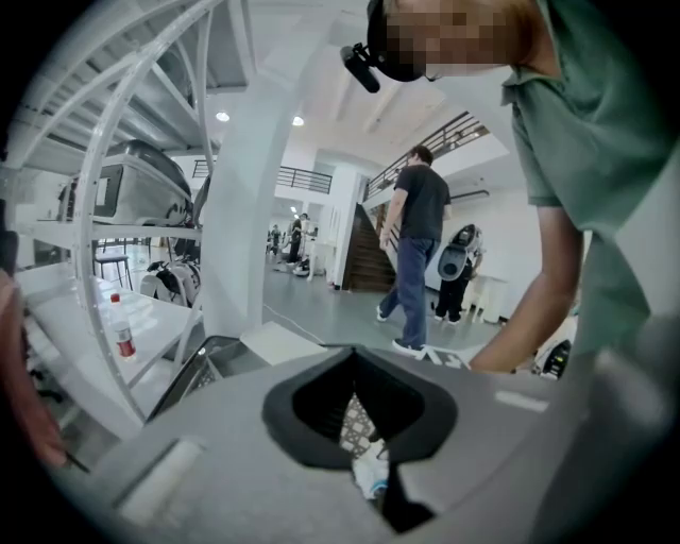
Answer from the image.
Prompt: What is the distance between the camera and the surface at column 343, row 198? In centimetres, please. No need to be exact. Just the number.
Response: 274

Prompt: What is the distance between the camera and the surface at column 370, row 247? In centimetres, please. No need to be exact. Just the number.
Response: 366

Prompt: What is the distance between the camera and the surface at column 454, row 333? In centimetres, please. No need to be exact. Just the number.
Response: 171

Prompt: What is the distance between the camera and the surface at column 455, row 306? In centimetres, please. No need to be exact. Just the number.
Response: 201

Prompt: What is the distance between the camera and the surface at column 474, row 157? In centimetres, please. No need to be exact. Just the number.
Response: 168

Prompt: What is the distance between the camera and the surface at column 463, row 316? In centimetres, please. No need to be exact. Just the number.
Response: 237

